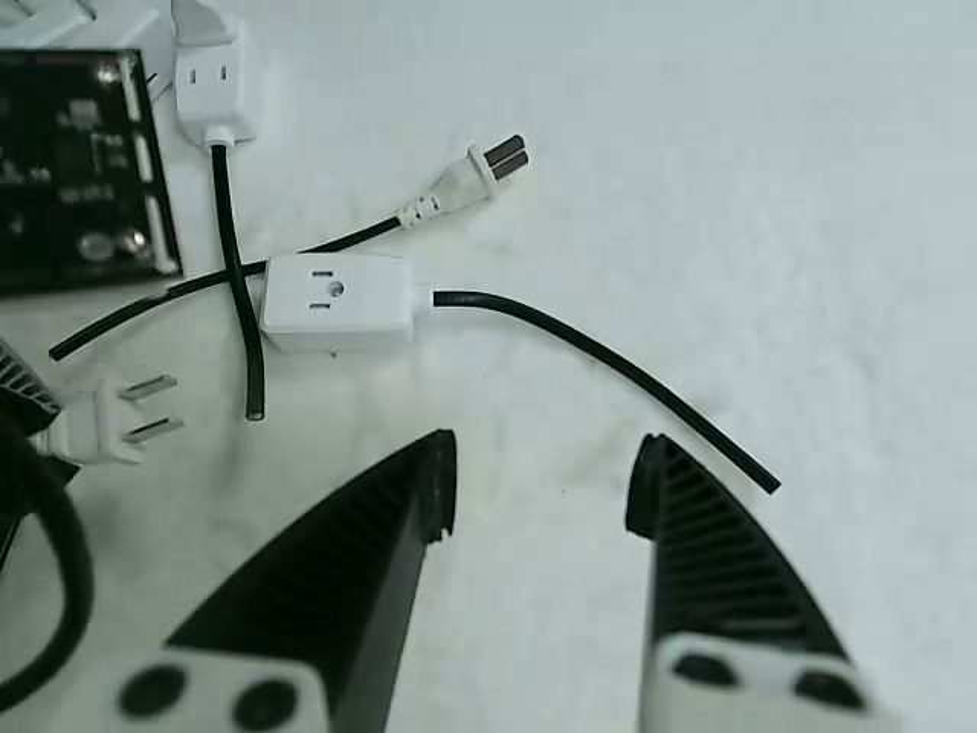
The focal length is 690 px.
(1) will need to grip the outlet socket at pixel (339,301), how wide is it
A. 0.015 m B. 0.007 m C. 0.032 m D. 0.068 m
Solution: C
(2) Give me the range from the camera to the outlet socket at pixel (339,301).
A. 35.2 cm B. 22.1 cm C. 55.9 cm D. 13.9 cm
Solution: B
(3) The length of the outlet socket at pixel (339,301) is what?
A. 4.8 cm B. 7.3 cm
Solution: A
